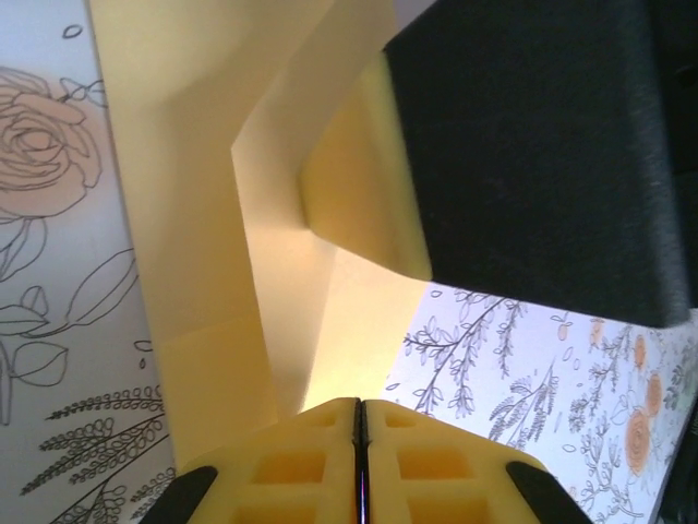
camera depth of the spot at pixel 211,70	108 millimetres
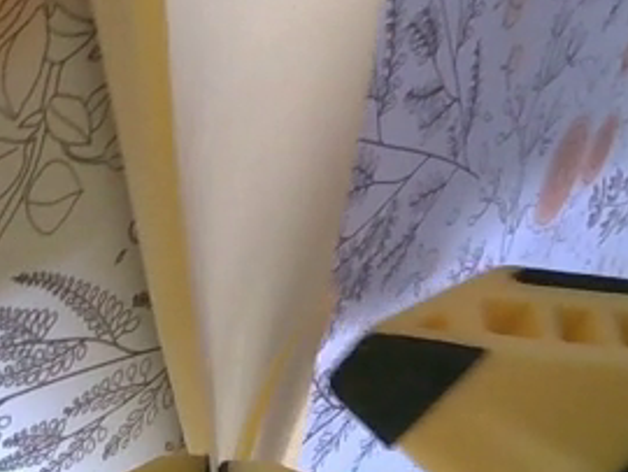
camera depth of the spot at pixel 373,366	163 millimetres
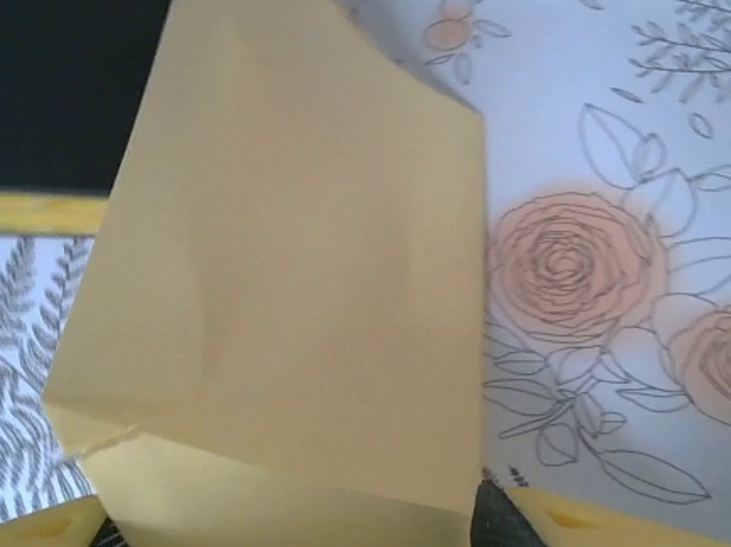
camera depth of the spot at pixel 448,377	144 millimetres
